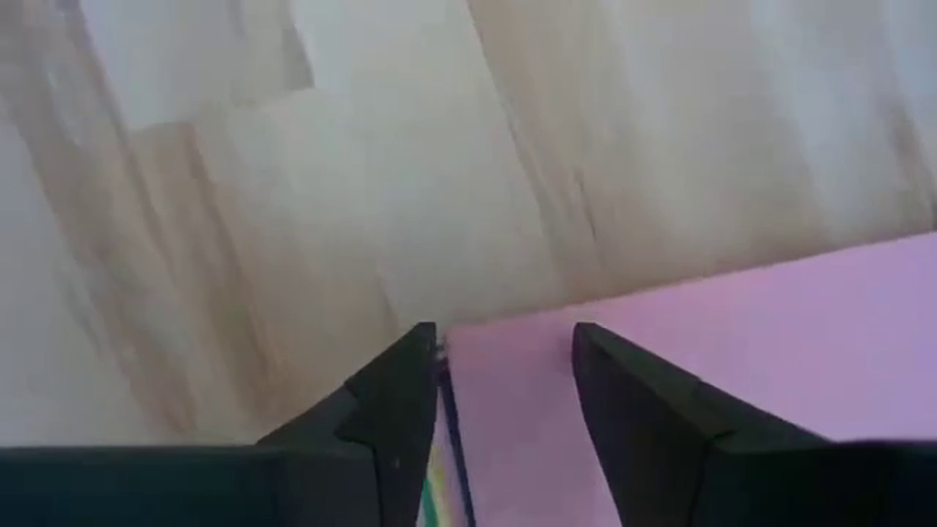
Prompt: How much left-right adjustment before the fingers are lined up with the pink sheet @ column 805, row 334? Give it in centimeters. Answer in a sentence.
Response: The lateral offset of the pink sheet from the gripper fingertips is 9 centimeters to the right.

